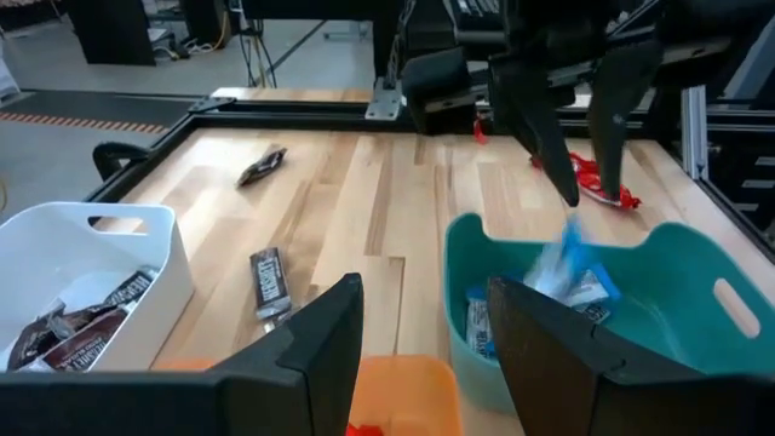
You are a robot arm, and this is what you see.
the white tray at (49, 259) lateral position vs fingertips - Left by 31.6 centimeters
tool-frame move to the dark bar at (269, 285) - Left by 12.0 centimeters, then down by 11.8 centimeters, then forward by 21.5 centimeters
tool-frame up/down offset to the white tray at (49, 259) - Down by 9.5 centimeters
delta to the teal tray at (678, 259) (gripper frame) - Right by 21.8 centimeters, then down by 7.9 centimeters, then forward by 18.5 centimeters
